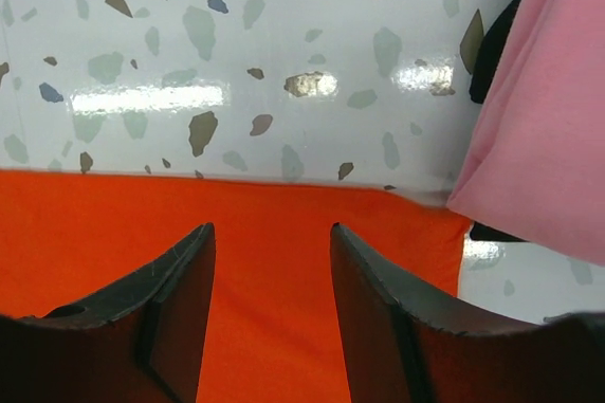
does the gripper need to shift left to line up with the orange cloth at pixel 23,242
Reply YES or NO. YES
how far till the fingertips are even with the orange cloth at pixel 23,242 0.054 m
